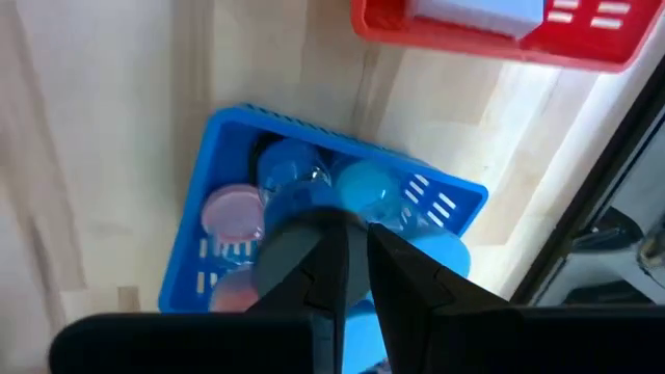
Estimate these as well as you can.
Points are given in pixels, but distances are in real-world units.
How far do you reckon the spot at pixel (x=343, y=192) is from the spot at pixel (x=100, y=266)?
approximately 6.4 inches
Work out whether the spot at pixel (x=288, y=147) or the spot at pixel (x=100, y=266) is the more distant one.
the spot at pixel (x=100, y=266)
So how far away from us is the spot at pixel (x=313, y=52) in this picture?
approximately 7.1 inches
